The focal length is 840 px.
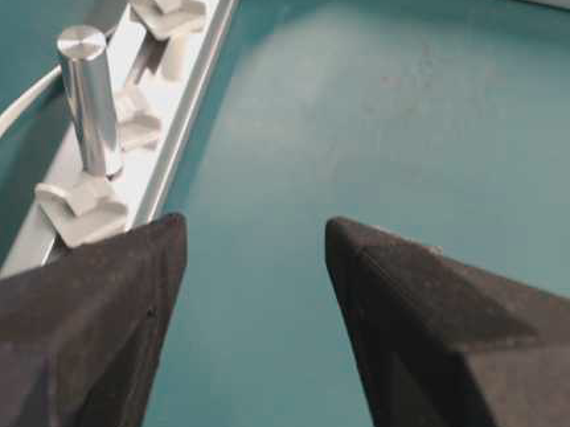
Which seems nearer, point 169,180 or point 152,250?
point 152,250

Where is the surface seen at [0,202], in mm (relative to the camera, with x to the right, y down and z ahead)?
(-93, -3, 270)

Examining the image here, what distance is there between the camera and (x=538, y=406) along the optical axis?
0.072m

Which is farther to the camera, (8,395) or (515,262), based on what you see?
(515,262)

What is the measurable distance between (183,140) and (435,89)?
0.317ft

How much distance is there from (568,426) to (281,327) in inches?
7.45

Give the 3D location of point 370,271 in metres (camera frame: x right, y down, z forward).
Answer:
(0.012, 0.008, 0.118)

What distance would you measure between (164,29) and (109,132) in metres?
0.059

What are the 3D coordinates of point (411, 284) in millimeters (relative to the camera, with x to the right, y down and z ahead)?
(15, 9, 104)

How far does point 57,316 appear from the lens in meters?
0.087

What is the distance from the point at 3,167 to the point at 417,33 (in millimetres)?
162

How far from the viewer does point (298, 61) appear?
0.312 m

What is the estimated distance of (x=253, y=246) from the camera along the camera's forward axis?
27.0 cm

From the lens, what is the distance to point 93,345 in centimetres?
9.2

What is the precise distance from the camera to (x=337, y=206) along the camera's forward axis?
0.281 meters

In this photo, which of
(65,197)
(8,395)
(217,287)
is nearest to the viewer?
(8,395)

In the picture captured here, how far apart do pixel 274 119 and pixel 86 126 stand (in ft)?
0.295

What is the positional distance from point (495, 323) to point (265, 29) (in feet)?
0.811

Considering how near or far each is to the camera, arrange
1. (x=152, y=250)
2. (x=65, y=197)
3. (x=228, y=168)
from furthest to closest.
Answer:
(x=228, y=168), (x=65, y=197), (x=152, y=250)

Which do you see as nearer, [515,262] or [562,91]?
[515,262]

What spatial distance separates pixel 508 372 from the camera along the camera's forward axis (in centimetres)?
7.6

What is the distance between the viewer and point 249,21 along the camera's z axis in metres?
0.320

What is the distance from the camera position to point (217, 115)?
0.969 feet
